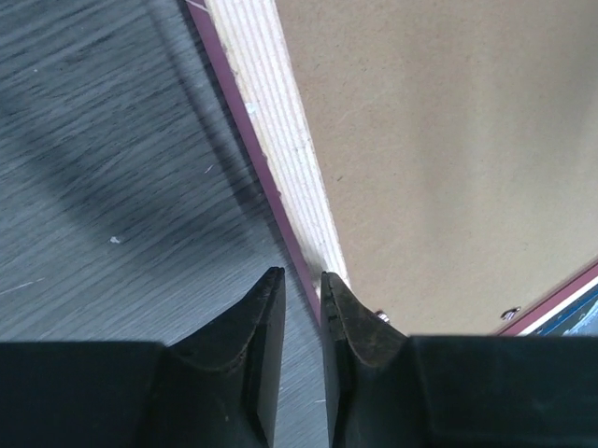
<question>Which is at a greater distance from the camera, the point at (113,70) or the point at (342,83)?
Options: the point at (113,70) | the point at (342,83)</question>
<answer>the point at (342,83)</answer>
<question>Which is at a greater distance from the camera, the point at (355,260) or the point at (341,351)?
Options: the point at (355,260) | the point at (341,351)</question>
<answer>the point at (355,260)</answer>
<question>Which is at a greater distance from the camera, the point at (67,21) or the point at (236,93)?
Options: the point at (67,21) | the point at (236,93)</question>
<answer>the point at (236,93)</answer>
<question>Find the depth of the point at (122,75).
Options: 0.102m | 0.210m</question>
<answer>0.102m</answer>
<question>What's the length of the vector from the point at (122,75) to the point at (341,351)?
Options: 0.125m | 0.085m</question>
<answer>0.085m</answer>
